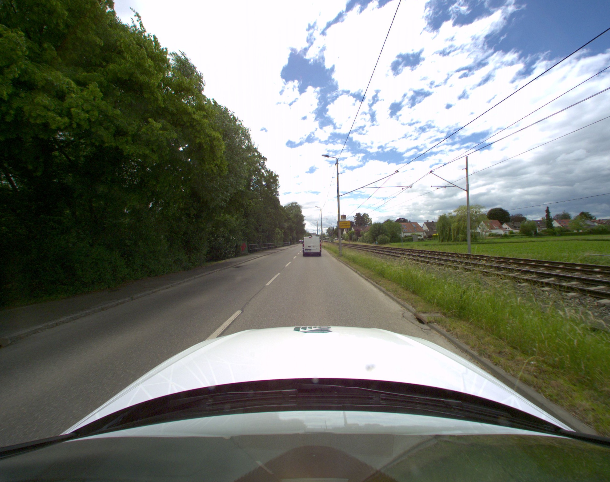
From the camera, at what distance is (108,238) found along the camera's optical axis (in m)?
9.86

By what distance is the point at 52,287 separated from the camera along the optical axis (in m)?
7.60

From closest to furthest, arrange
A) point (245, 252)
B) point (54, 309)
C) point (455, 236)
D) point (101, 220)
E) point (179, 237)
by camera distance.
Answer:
1. point (54, 309)
2. point (101, 220)
3. point (179, 237)
4. point (245, 252)
5. point (455, 236)

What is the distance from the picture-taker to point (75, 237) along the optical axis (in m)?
8.43

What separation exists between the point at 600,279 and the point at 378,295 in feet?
22.2

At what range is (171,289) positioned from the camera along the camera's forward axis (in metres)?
8.03

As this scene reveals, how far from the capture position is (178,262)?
13210 mm

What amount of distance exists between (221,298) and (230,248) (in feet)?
65.1

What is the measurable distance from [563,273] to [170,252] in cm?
1791

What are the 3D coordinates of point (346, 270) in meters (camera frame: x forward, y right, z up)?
(11.22, 1.84, -1.51)

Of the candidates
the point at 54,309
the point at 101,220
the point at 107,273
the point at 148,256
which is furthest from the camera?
the point at 148,256

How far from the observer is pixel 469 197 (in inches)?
787

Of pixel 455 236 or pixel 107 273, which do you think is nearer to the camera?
pixel 107 273

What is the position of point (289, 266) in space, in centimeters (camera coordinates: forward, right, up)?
(1376, -119, -160)

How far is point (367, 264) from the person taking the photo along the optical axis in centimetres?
1109

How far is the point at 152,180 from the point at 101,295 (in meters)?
4.02

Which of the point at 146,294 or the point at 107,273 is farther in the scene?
the point at 107,273

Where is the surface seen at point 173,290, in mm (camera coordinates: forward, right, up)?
(7949, -4728, -1734)

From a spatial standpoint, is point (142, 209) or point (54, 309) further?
point (142, 209)

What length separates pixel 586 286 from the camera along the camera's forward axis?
676 cm

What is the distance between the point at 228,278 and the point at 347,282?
5.27 meters

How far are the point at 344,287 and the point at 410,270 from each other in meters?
2.05

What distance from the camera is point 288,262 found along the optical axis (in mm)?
16834
